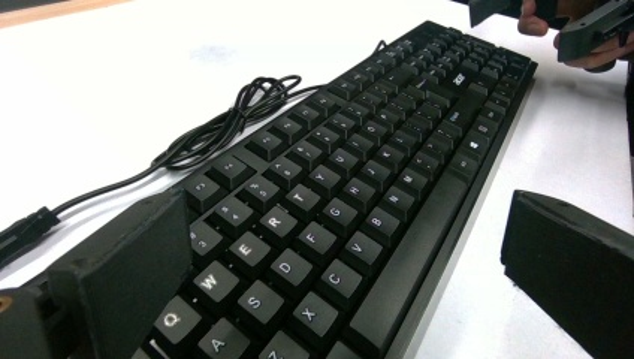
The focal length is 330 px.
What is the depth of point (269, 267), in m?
0.140
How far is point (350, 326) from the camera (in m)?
0.123
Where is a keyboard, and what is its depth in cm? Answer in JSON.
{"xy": [331, 204], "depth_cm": 16.2}
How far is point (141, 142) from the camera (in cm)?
20.6
